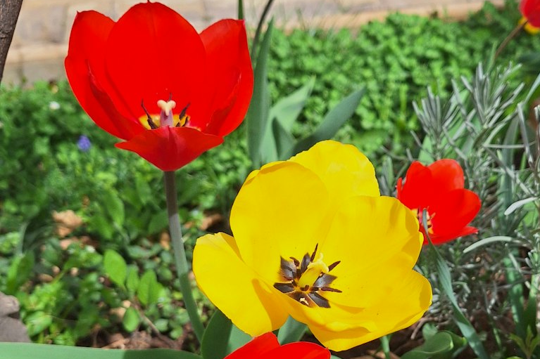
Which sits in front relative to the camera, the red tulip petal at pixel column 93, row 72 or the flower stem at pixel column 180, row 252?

The red tulip petal, by the look of it.

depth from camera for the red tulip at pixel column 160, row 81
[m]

Somewhere near 0.453 m.

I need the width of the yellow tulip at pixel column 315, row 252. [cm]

Around 9.2 cm across.

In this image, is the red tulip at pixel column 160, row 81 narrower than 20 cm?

yes

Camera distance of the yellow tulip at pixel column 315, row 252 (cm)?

43.2 cm or so.

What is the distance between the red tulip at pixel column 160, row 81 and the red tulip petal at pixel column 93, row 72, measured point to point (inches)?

Estimated: 1.4 in.

